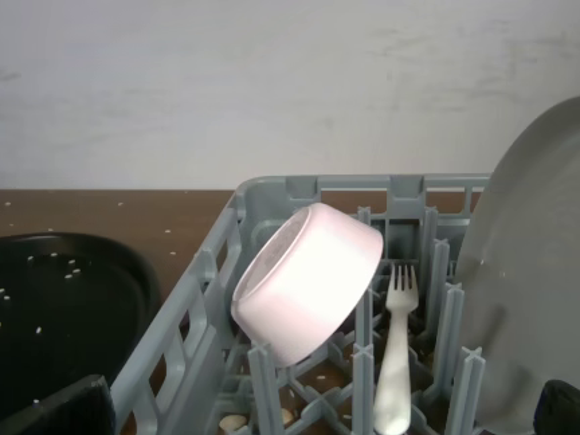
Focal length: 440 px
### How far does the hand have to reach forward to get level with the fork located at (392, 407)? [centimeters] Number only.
12.1

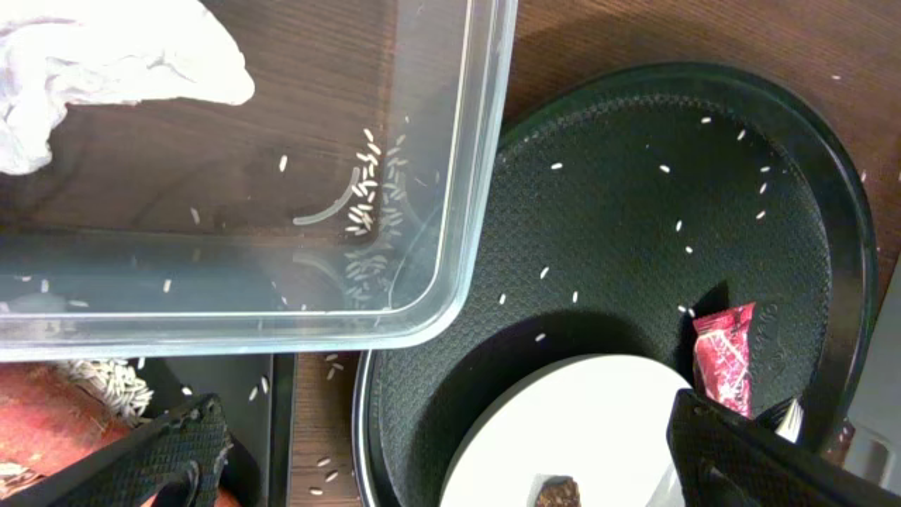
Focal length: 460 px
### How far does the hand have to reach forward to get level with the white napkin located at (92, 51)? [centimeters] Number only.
10.9

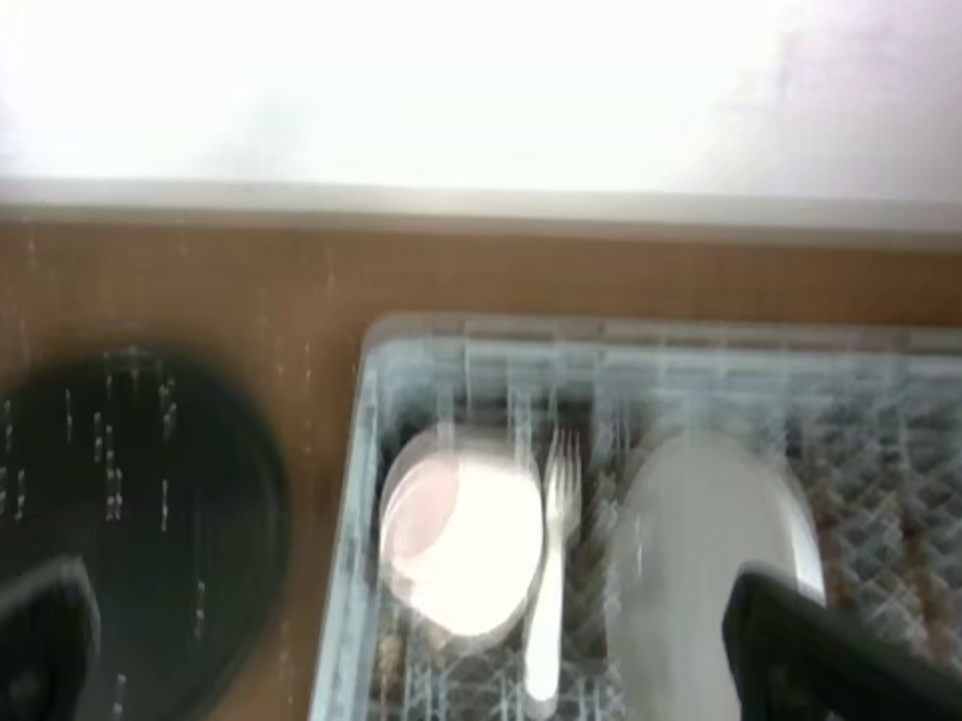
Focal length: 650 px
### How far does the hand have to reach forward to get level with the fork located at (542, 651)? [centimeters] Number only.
23.8

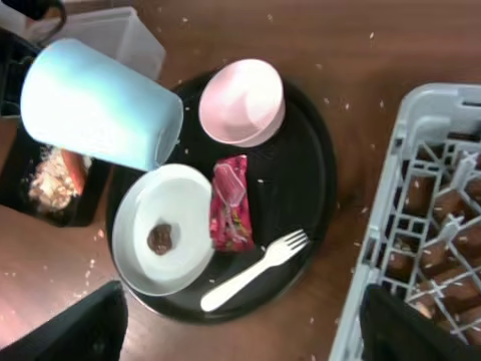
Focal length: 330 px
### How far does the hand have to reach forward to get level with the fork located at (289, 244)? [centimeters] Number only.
24.8

